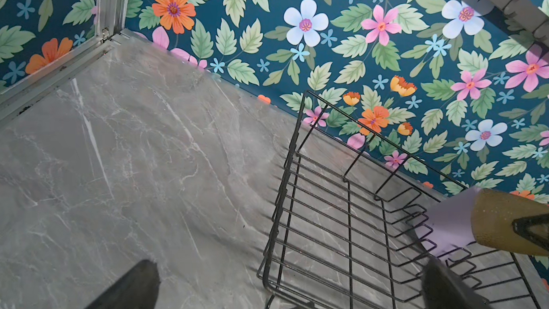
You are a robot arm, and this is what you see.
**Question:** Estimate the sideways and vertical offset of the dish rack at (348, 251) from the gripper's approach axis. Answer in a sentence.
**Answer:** It's 9.8 cm right and 29.3 cm down in the gripper's frame.

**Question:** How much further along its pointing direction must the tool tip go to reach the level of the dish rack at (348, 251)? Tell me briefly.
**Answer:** About 24.6 cm along the axis.

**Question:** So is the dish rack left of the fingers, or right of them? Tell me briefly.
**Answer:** Right, as far as I can tell.

